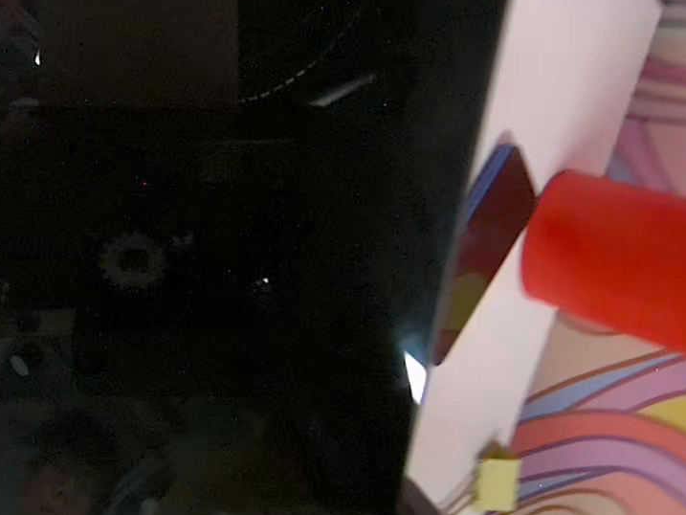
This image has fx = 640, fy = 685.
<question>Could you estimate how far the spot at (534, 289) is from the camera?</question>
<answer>Around 59.4 centimetres</answer>
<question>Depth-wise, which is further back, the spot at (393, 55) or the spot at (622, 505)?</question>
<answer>The spot at (622, 505)</answer>
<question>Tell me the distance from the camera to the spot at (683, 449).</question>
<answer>Around 67.4 centimetres</answer>
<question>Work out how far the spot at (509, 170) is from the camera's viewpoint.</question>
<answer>Around 51.4 centimetres</answer>
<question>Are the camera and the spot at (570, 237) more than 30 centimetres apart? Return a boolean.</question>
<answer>True</answer>
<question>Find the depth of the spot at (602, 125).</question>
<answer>Around 64.2 centimetres</answer>
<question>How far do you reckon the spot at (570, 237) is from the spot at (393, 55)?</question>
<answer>Around 52.1 centimetres</answer>
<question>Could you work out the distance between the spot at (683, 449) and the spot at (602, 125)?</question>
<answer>Around 25.5 centimetres</answer>
